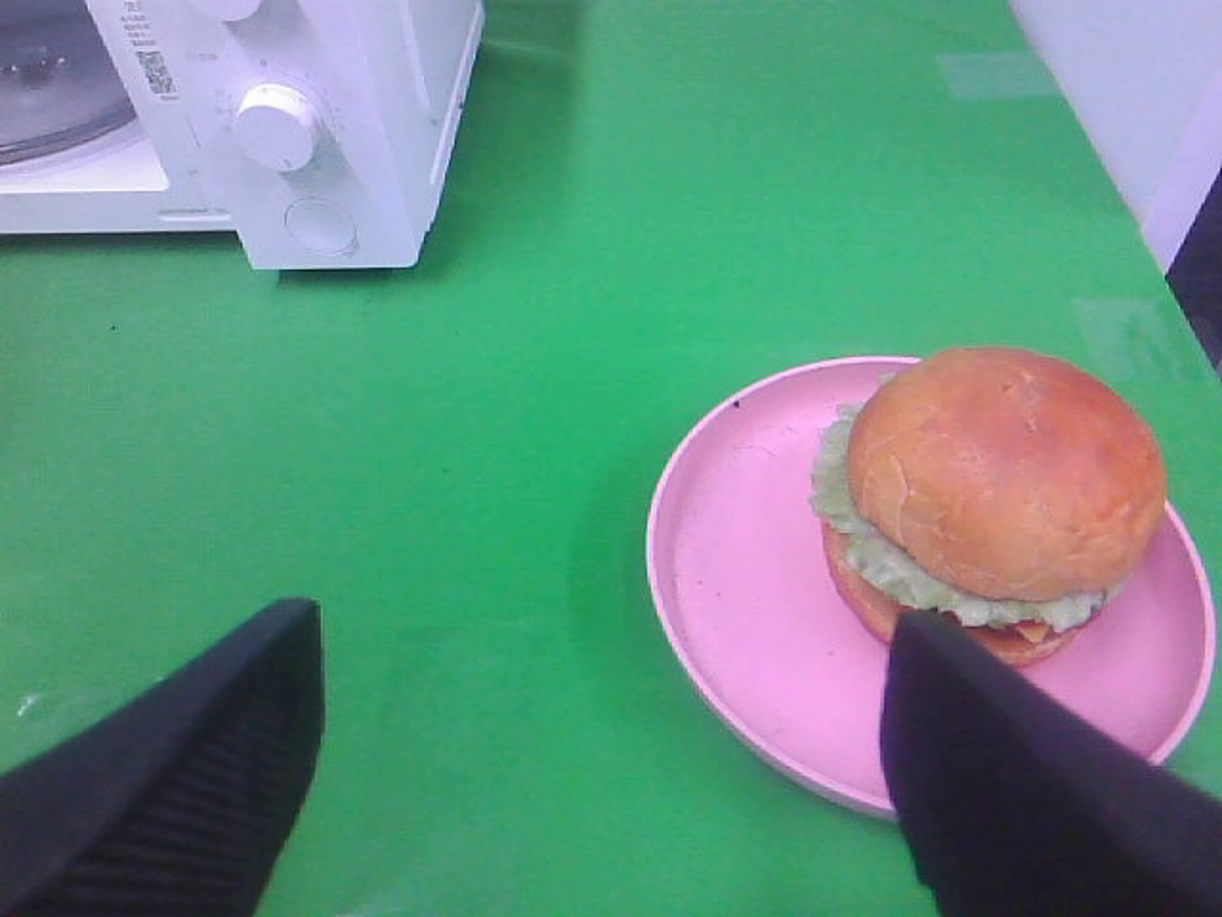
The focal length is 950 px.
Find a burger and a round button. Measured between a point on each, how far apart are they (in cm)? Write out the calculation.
Burger: pixel (990, 495), depth ≈ 29.7 cm
Round button: pixel (277, 125), depth ≈ 42.9 cm
Difference across the image ≈ 30.8 cm
Depth difference = 42.9 - 29.7 = 13.2 cm
Straight-line distance = √(difference across the image² + depth difference²) = √(30.8² + 13.2²) = 33.5 cm
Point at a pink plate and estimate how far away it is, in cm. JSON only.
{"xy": [766, 639], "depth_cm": 36.8}
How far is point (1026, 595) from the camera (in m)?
0.303
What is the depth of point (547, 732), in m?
0.354
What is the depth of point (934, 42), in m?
0.645
